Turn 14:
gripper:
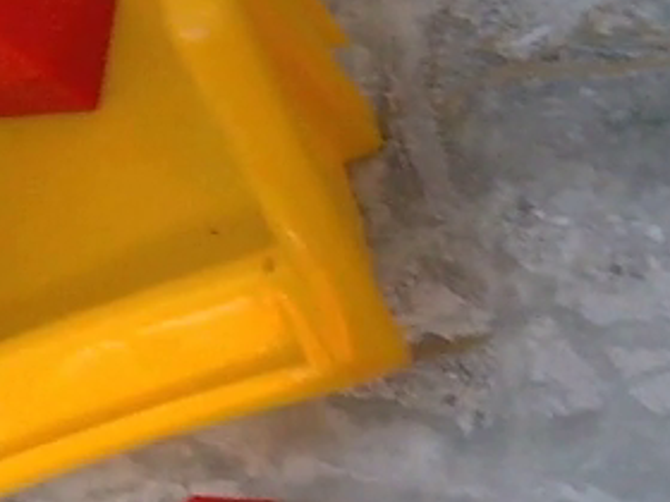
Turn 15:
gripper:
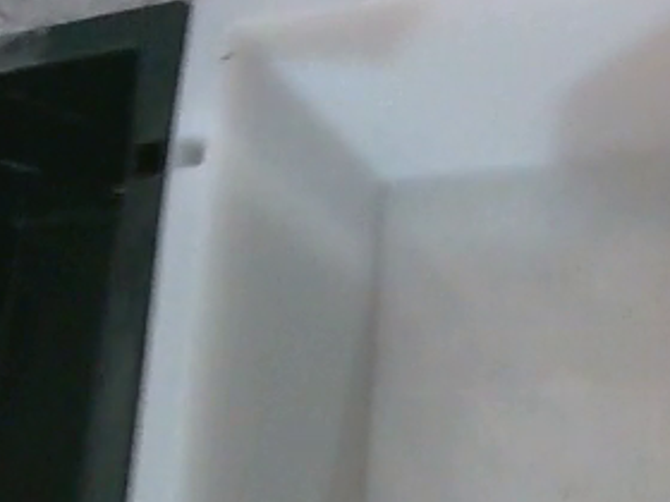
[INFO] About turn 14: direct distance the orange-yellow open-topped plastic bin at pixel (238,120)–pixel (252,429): 8.2 cm
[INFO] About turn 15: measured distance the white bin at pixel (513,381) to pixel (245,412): 7.1 cm
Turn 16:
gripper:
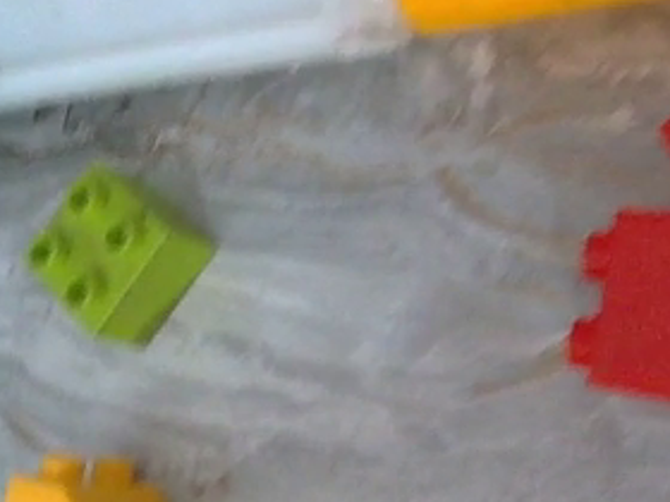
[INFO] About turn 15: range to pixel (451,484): 21.6 cm
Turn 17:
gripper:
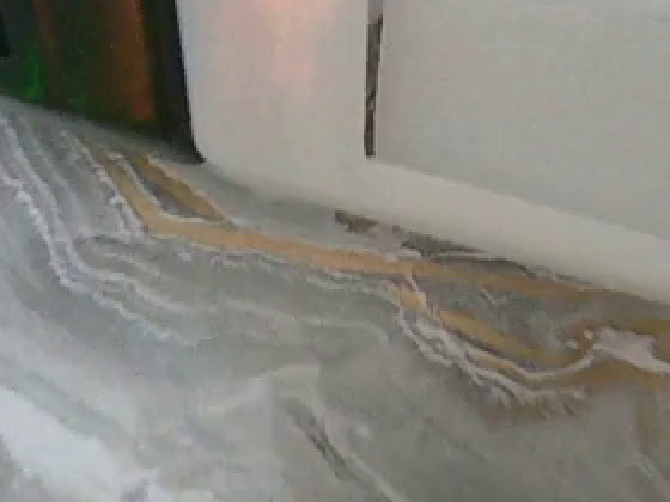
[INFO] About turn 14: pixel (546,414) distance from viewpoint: 17.2 cm
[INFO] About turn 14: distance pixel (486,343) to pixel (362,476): 3.6 cm
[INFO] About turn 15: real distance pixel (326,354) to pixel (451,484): 4.3 cm
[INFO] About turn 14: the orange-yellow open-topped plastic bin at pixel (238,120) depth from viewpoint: 13.6 cm
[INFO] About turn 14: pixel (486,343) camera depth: 18.1 cm
